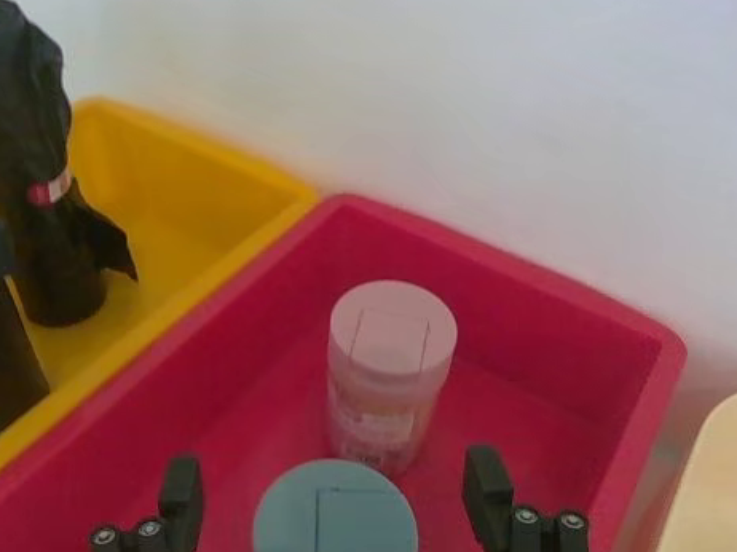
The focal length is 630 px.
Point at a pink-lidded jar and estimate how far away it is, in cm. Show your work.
Location: (391, 329)
Opposite edges: (329, 355), (438, 392)
Size in pixels = sqrt((438 - 329)^2 + (392 - 355)^2) = 115 px
Actual size: about 4.5 cm
Depth = focal length * actual size / size in pixels = 630 * 4.5 / 115 = 24.7 cm
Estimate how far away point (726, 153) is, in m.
0.228
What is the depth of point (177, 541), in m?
0.144
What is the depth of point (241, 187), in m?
0.351
